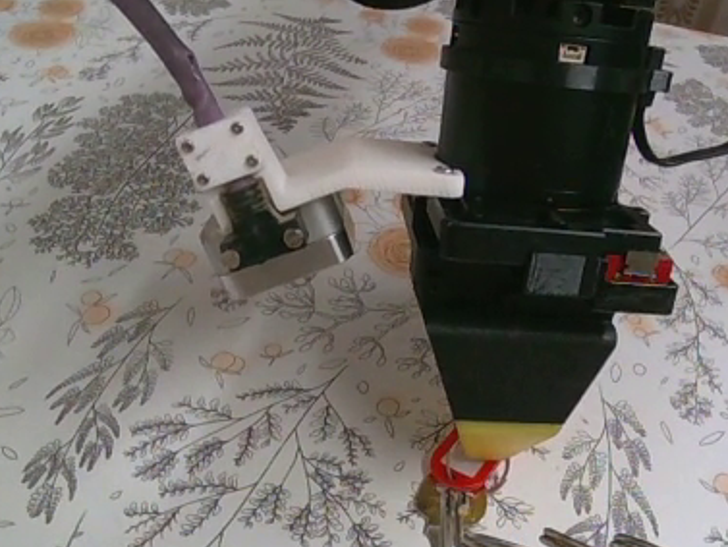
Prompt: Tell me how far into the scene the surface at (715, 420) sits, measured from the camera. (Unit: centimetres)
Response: approximately 29.3 cm

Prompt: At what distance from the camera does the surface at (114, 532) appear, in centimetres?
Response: approximately 25.0 cm

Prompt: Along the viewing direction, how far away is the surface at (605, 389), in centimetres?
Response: approximately 30.3 cm

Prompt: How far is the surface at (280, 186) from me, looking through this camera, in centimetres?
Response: approximately 20.7 cm

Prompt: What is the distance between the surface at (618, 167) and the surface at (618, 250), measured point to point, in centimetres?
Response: approximately 2.8 cm

